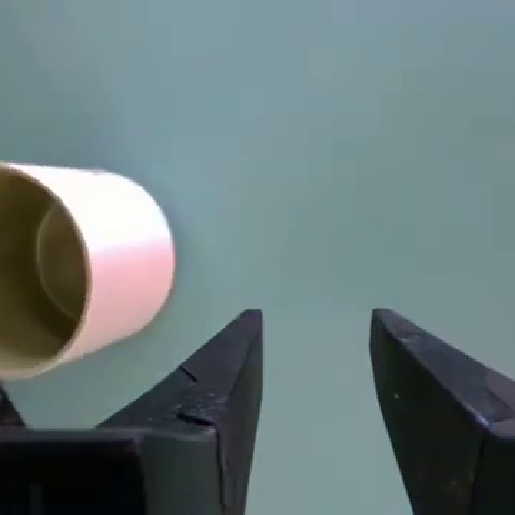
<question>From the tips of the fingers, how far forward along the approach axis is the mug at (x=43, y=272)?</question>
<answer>6.7 in</answer>
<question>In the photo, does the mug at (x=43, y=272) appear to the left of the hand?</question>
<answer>Yes</answer>
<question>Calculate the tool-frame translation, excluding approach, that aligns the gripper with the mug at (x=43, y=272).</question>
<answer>Left 6.4 in / down 2.1 in</answer>
